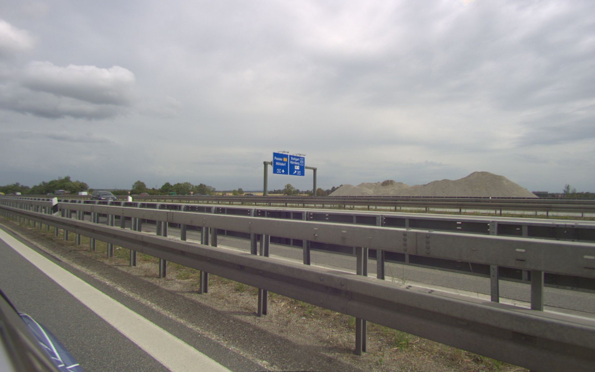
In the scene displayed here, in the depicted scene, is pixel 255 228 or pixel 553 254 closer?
pixel 553 254

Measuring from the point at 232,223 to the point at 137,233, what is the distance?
4477 millimetres

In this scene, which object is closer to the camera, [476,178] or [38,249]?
[38,249]

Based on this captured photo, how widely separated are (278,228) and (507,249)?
7530 millimetres

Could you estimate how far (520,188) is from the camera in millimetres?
68609

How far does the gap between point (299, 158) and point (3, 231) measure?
53.6 meters

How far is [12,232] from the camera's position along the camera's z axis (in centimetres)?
1165

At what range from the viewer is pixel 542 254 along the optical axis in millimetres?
7092

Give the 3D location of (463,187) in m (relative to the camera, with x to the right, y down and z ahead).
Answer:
(40.97, 0.46, 74.07)

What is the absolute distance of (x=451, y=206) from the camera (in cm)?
1838

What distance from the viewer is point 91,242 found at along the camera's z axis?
9.67m

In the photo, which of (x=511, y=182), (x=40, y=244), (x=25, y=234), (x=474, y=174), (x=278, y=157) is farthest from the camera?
(x=474, y=174)

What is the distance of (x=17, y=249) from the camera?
8.09m

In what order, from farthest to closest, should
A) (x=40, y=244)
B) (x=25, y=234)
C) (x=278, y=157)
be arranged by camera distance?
(x=278, y=157)
(x=25, y=234)
(x=40, y=244)

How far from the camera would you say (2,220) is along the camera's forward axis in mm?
17303

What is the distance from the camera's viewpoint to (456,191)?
7388cm

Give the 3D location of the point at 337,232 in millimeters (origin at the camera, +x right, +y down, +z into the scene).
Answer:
(1537, 1615, 10753)

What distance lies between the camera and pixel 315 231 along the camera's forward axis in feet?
37.0

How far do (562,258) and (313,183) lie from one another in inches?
2439

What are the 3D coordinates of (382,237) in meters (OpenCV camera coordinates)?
(2.79, 1.59, 9.58)

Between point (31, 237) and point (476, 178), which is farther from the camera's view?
point (476, 178)

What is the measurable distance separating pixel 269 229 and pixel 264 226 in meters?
1.04

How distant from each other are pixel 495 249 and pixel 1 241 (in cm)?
1387
